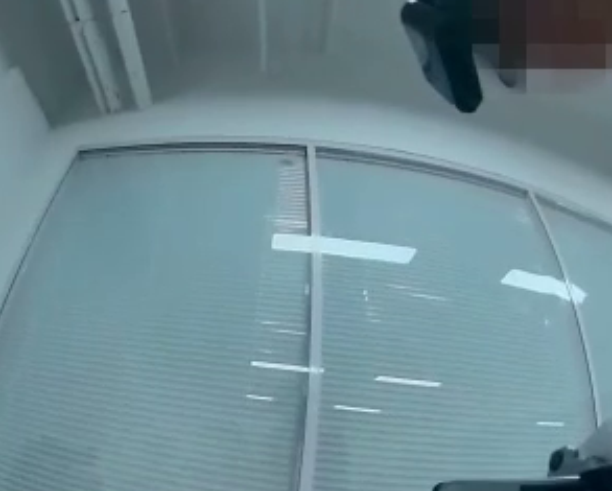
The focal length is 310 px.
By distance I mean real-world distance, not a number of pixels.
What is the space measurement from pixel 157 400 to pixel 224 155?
3.517 ft

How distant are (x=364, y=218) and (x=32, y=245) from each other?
1.311 meters

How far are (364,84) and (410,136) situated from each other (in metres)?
0.539

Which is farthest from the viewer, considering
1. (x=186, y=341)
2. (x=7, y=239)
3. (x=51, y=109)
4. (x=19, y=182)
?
(x=51, y=109)

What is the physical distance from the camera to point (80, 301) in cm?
86.4

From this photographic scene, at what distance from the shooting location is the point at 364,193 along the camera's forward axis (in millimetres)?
1359

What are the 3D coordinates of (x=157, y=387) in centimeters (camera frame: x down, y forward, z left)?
(38.2, 73.7, 39.5)

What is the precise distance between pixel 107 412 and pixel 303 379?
572 mm

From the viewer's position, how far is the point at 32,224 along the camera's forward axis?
102.4cm

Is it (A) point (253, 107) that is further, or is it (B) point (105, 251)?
(A) point (253, 107)

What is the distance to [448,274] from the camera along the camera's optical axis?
1.165 m

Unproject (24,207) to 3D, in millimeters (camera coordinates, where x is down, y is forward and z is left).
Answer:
(-266, 1078, 1197)

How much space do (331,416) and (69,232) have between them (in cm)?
116.5

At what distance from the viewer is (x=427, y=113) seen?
1.897 meters

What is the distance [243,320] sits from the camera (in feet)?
2.999

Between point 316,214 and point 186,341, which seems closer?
point 186,341

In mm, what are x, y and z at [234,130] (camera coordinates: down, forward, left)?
(-548, 1512, 303)

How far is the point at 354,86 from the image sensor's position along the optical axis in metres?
1.961

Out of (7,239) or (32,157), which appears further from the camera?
(32,157)

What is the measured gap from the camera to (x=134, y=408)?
0.685 meters

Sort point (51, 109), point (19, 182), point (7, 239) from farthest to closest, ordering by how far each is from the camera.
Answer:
point (51, 109)
point (19, 182)
point (7, 239)

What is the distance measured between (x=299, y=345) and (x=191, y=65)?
1.926 m

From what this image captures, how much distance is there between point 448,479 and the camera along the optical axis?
726 mm
